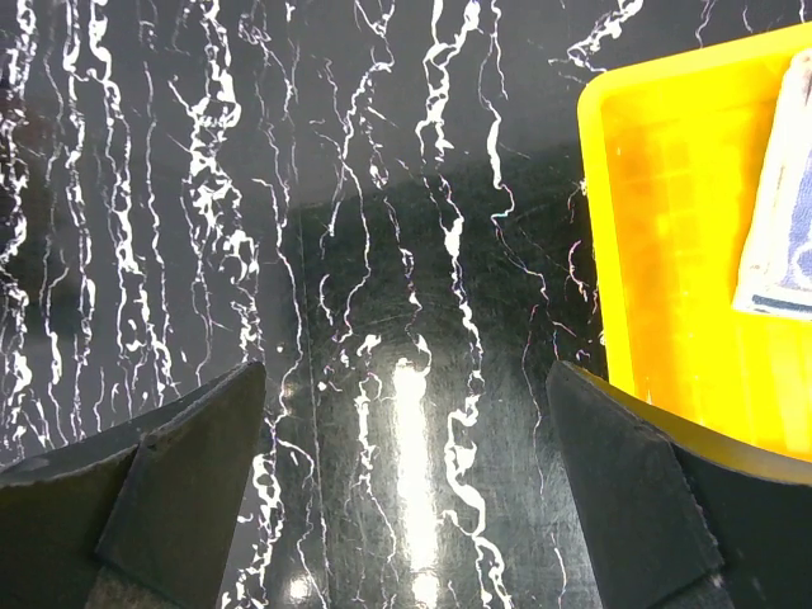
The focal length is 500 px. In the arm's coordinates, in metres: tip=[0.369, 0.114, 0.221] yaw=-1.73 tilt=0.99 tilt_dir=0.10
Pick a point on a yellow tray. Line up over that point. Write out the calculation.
Yellow tray: pixel (675, 127)
Where the gripper would land: (516, 358)
Error right in the picture ~ 0.103 m
Error up in the picture ~ 0.143 m
Picture right, in the arm's axes = (cos(yaw), sin(yaw)) = (cos(-1.73), sin(-1.73)) = (-0.159, -0.987)
Picture up, in the arm's axes = (-sin(yaw), cos(yaw)) = (0.987, -0.159)
Move = error right * picture right + error up * picture up = 0.103 * (-0.159, -0.987) + 0.143 * (0.987, -0.159) = (0.125, -0.124) m
New position = tip + move = (0.369, 0.114) + (0.125, -0.124) = (0.494, -0.010) m
Distance to move = sqrt(0.125**2 + (-0.124)**2) = 0.176 m
Already lined up (within 0.02 m)? 0.176 >= 0.02, so no
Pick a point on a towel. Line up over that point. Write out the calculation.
Towel: pixel (777, 256)
Where the gripper would land: (516, 358)
Error right in the picture ~ 0.144 m
Error up in the picture ~ 0.055 m
Picture right, in the arm's axes = (cos(yaw), sin(yaw)) = (cos(-1.73), sin(-1.73)) = (-0.159, -0.987)
Picture up, in the arm's axes = (-sin(yaw), cos(yaw)) = (0.987, -0.159)
Move = error right * picture right + error up * picture up = 0.144 * (-0.159, -0.987) + 0.055 * (0.987, -0.159) = (0.031, -0.151) m
New position = tip + move = (0.369, 0.114) + (0.031, -0.151) = (0.400, -0.037) m
Distance to move = sqrt(0.031**2 + (-0.151)**2) = 0.154 m
Already lined up (within 0.02 m)? 0.154 >= 0.02, so no
